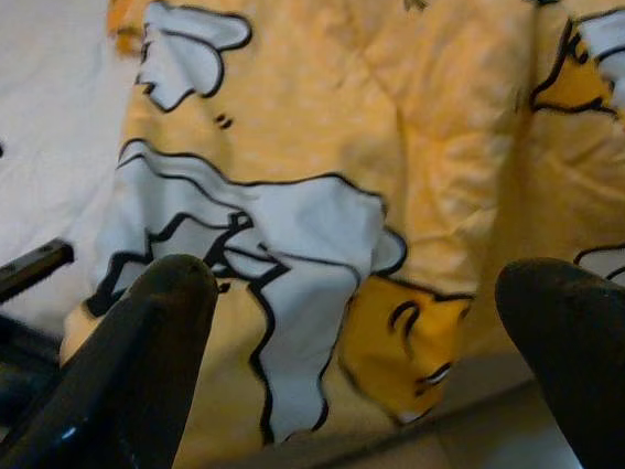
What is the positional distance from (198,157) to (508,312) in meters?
0.261

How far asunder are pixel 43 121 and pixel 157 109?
0.868ft

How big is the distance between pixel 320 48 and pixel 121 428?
37.2 cm

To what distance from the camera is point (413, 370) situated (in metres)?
0.314

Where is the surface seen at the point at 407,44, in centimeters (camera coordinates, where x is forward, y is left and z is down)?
(35.8, -7.6, -15.2)

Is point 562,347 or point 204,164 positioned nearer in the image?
point 562,347

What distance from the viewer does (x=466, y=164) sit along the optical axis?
0.297m

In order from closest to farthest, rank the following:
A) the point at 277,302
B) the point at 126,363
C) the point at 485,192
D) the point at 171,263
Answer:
the point at 126,363, the point at 171,263, the point at 277,302, the point at 485,192

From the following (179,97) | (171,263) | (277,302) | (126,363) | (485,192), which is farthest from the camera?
(179,97)

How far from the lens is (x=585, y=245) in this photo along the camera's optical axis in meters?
0.376

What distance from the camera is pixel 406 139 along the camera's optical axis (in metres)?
0.337

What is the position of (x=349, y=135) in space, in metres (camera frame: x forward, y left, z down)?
(0.335, -0.028, -0.074)

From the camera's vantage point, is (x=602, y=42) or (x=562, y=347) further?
(x=602, y=42)

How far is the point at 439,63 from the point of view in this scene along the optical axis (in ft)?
1.045

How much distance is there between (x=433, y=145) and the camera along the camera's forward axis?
32.0 centimetres

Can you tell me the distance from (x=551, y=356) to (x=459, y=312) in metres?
0.232

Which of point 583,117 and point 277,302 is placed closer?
point 277,302

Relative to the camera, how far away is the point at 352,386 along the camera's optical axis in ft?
0.979

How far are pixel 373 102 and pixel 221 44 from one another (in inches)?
5.97

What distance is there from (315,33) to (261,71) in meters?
0.060

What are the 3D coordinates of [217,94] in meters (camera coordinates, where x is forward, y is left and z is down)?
(0.368, 0.077, -0.114)

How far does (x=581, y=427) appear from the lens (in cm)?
7.5

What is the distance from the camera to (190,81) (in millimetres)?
367
